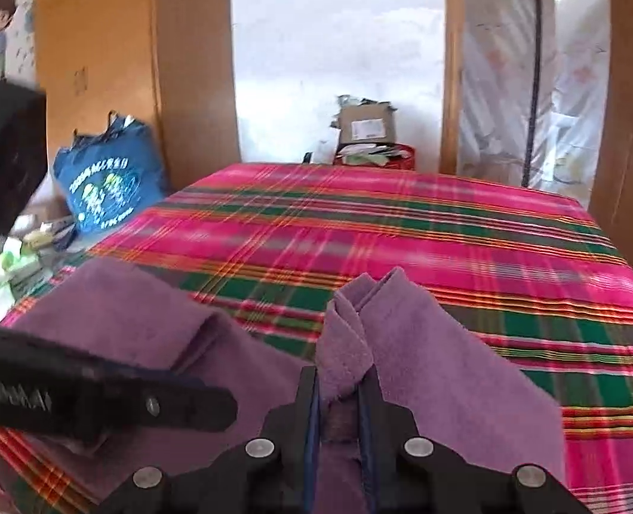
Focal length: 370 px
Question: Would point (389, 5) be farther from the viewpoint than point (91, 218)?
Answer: yep

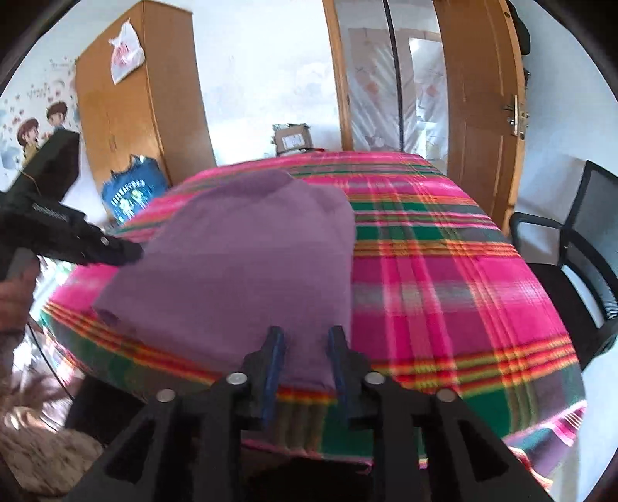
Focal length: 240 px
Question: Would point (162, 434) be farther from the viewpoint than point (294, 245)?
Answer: nope

